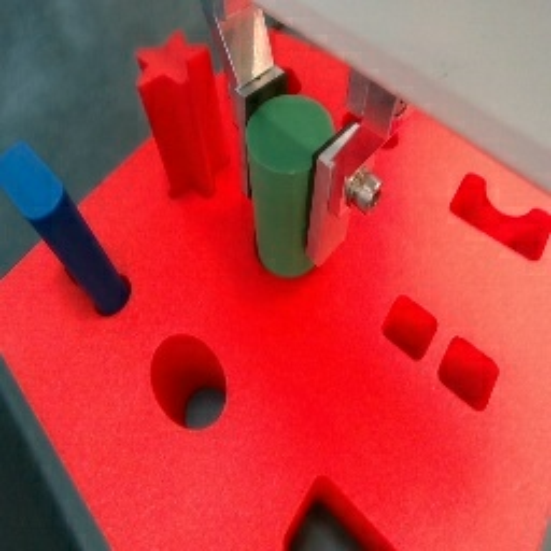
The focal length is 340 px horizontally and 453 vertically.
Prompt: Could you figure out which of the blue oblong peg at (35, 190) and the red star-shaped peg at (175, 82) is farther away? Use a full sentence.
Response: As for the blue oblong peg at (35, 190) and the red star-shaped peg at (175, 82), the farther away is the red star-shaped peg.

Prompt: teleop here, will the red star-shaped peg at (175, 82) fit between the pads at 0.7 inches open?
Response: nope

